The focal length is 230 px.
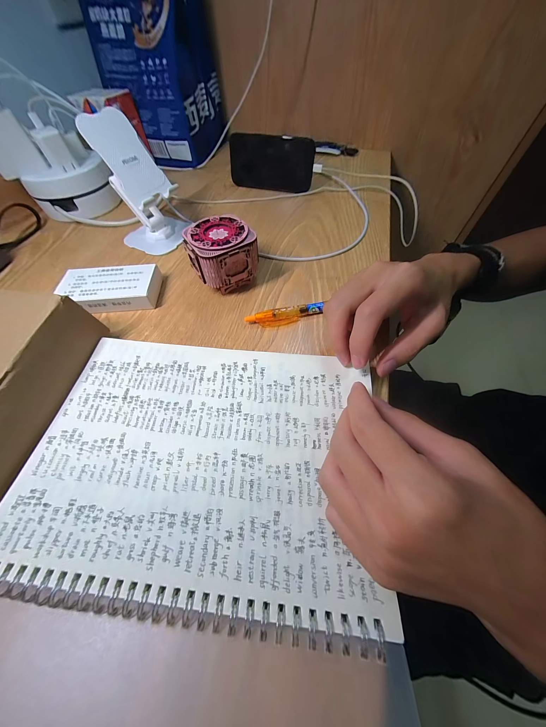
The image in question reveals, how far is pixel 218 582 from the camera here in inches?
5.24

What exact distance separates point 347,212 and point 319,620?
1.517 ft

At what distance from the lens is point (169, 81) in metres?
0.39

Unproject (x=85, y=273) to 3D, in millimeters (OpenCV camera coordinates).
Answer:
(-219, -105, 269)

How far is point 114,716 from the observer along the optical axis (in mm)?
208

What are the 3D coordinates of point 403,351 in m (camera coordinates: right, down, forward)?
(0.103, -0.009, 0.183)

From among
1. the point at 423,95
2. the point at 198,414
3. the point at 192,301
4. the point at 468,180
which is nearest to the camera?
the point at 198,414

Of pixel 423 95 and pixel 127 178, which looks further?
pixel 423 95

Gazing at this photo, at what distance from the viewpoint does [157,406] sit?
193mm

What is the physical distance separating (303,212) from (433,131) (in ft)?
1.19

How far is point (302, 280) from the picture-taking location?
0.28 meters

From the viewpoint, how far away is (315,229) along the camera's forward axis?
0.35 metres

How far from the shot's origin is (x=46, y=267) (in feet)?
1.03

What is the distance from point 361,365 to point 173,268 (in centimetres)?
26.6

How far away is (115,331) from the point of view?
0.25 m

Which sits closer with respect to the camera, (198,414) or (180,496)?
(180,496)

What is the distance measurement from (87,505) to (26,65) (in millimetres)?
1027

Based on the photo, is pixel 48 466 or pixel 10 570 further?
pixel 48 466

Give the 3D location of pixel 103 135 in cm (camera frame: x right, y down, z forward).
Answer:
(-18.6, -25.2, 25.4)

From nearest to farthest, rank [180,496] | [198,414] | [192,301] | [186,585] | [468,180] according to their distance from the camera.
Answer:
[186,585]
[180,496]
[198,414]
[192,301]
[468,180]

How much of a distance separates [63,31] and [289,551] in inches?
40.60

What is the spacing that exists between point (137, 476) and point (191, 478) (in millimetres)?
40

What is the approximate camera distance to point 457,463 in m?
0.13
